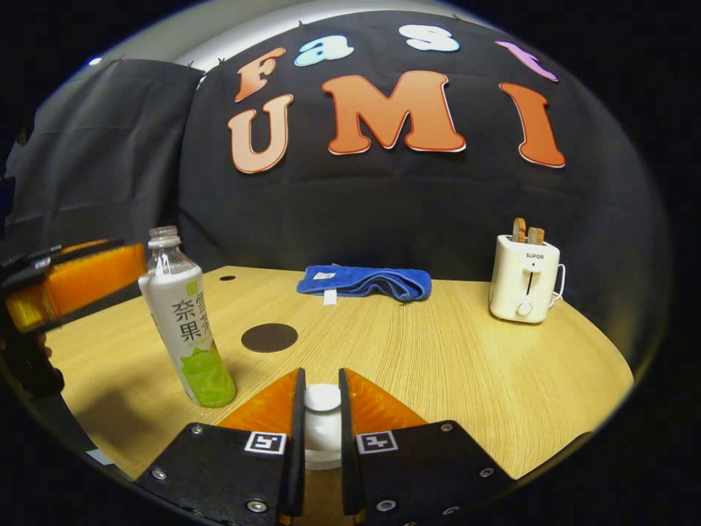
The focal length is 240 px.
Query: does point (442, 349) sit further than 8 inches away from the lens
Write 1 for yes and 0 for no.
Result: 1
Query: Estimate depth: point (278, 112). Use inches. A rough figure will do.
Result: 23 inches.
Query: Which lies at the greater depth: point (385, 294) or the teacup lid at (322, 400)?
Result: Point (385, 294).
Query: How far away does point (360, 127) sit from the point where this was shot? Use inches. A rough figure will do.
Result: 21 inches.
Query: Camera-to-point (418, 353) range? Use inches. A rough figure will do.
Result: 12 inches.
